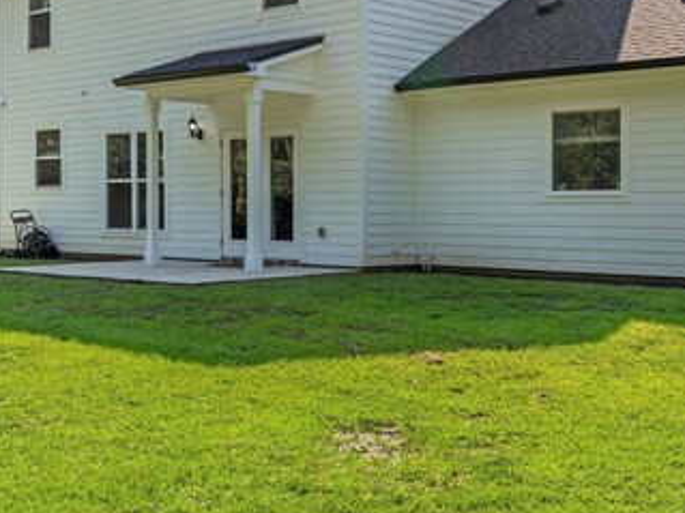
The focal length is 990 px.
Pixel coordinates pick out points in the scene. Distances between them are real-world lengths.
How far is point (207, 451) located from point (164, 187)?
10.7 metres

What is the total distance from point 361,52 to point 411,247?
2.64 meters

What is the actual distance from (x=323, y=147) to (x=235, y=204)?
6.12ft

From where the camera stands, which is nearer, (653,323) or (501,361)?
(501,361)

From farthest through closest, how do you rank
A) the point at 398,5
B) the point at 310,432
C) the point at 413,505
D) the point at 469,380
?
1. the point at 398,5
2. the point at 469,380
3. the point at 310,432
4. the point at 413,505

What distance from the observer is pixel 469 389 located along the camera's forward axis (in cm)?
565

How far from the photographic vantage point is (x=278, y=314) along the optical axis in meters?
8.35

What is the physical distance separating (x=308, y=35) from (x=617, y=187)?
14.4ft

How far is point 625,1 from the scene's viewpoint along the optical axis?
1236 cm

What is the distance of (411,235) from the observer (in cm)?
1292

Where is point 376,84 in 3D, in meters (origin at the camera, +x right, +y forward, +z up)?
(0.43, 12.29, 2.16)

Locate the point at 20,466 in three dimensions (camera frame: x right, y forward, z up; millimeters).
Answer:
(-1375, 4488, -898)

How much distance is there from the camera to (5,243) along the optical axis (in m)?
18.2

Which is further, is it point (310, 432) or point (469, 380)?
point (469, 380)

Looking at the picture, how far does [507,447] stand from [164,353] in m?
2.99

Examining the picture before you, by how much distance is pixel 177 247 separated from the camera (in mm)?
14648

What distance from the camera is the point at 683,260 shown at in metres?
10.8

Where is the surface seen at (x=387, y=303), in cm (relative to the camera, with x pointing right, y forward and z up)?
(41, 895, -42)

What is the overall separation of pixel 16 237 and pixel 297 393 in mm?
13336

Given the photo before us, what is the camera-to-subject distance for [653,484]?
4.01 meters

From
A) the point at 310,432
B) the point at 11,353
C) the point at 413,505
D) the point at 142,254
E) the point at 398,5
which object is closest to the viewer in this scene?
the point at 413,505

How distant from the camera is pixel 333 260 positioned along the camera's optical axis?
494 inches

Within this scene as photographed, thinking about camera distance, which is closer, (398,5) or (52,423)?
(52,423)
